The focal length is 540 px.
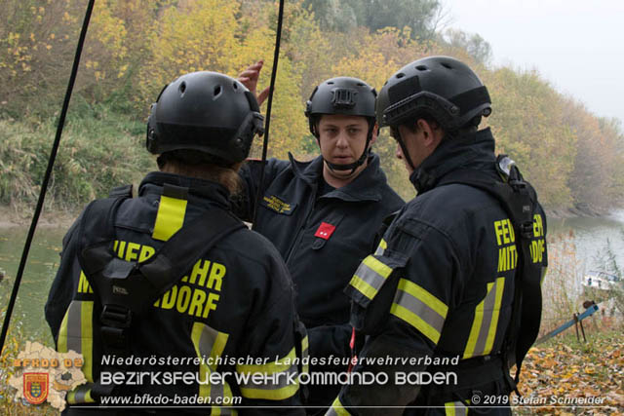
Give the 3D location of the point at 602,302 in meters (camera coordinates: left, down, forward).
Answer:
(-4.45, 1.45, 8.34)

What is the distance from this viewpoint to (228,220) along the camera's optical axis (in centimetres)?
152

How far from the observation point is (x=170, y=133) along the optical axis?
5.19 feet

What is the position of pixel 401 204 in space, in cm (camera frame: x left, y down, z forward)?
(-43, -2, 264)

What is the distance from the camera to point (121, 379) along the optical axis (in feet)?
4.67

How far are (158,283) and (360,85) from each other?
1.86 metres

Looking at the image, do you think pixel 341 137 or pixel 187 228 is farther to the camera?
pixel 341 137

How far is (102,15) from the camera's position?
9.04 m

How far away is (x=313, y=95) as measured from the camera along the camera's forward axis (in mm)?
2936

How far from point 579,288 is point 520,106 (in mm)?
34580

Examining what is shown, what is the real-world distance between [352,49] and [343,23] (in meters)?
3.84

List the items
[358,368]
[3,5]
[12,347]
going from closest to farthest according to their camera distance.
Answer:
[358,368] < [12,347] < [3,5]

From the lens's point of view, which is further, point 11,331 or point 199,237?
point 11,331

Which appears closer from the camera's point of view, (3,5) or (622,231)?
(622,231)

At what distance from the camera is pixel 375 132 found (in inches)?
117

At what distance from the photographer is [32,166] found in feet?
44.3

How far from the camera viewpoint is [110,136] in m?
12.8

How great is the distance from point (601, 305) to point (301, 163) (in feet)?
24.8

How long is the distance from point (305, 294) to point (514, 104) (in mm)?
41918

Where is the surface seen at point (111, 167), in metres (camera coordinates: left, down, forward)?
(4.28, -0.87, 11.60)

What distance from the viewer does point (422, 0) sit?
156 feet

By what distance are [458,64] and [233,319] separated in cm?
127

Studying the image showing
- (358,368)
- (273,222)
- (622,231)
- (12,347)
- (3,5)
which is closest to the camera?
(358,368)
